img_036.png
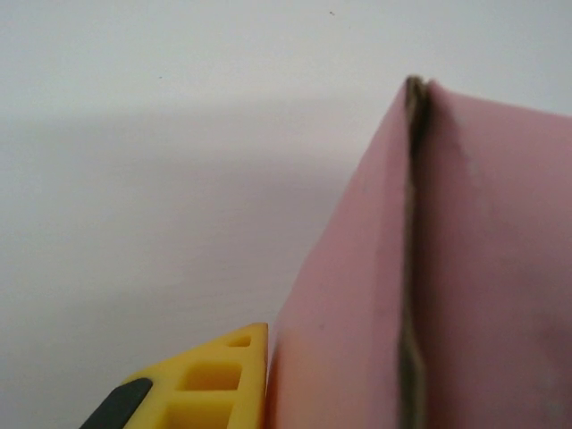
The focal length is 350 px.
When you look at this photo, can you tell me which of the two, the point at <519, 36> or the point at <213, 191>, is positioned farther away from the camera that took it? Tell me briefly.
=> the point at <519, 36>
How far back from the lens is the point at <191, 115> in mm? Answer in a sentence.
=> The point at <191, 115> sits about 164 mm away.
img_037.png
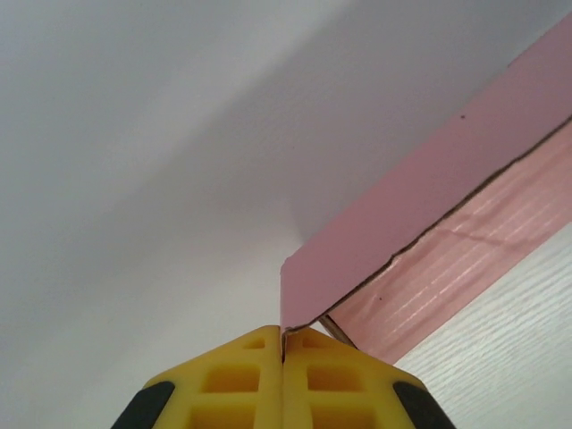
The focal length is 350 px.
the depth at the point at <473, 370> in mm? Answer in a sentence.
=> The depth is 188 mm.
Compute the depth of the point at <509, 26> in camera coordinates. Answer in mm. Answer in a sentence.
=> The point at <509, 26> sits about 195 mm away.
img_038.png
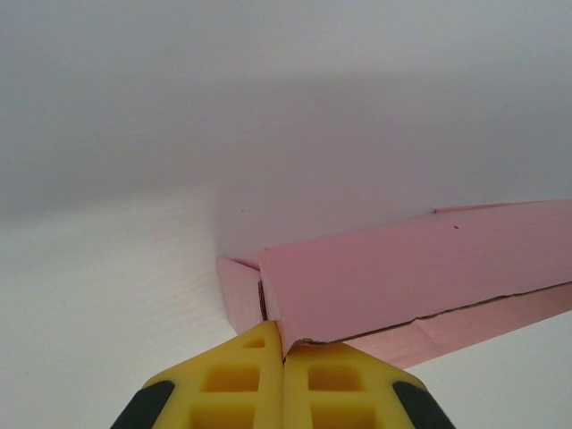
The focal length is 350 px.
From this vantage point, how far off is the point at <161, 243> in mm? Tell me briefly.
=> About 185 mm.
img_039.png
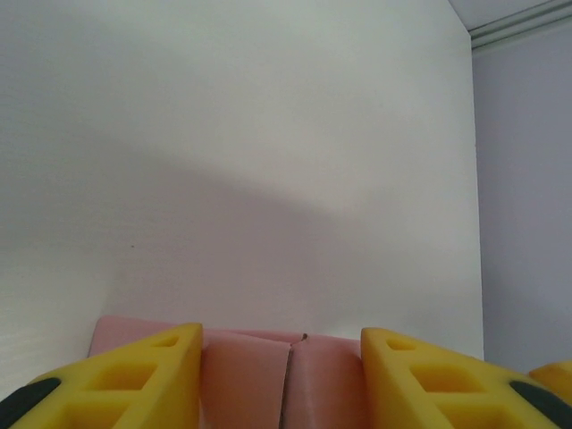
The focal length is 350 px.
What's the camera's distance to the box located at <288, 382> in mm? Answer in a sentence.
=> The depth is 76 mm.
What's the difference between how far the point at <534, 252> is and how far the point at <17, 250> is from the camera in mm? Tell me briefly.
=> Something like 481 mm.
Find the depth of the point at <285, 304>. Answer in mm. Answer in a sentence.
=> It's about 221 mm away.
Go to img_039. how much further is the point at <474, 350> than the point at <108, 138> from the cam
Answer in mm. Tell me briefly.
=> 405 mm more distance.
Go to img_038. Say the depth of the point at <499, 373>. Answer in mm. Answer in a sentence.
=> It's 245 mm away.
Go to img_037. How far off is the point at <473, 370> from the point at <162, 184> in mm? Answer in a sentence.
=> That's roughly 208 mm.
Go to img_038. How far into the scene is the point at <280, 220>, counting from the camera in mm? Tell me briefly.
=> 206 mm from the camera.
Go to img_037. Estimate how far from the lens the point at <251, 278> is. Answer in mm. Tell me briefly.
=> Looks like 211 mm.
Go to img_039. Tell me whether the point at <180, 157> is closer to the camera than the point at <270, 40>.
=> Yes
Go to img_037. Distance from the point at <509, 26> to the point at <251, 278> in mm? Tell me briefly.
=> 206 mm or so.
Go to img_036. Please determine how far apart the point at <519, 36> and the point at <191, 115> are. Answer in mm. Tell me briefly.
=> 224 mm or so.
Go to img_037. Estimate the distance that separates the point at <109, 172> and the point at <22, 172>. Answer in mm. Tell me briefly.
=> About 62 mm.
